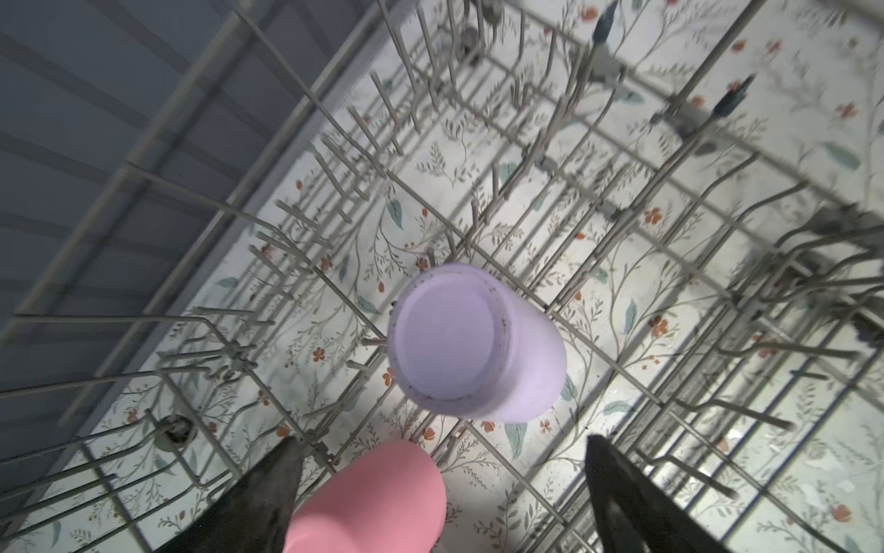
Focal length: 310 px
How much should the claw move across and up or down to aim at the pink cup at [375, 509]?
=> Needs 1.4 inches to the left and 3.8 inches down to point at the pink cup at [375, 509].
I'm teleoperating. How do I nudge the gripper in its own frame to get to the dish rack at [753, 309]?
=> The fingertips will meet the dish rack at [753, 309] after a gripper-frame move of 8.6 inches to the right, 1.1 inches down and 4.7 inches forward.
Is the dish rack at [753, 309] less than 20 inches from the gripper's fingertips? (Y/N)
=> Y
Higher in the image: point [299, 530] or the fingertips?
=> The fingertips are higher in the image.
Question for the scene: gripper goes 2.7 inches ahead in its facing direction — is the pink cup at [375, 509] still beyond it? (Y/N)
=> N
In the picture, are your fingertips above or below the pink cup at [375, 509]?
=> The fingertips appear above the pink cup at [375, 509] in the picture.
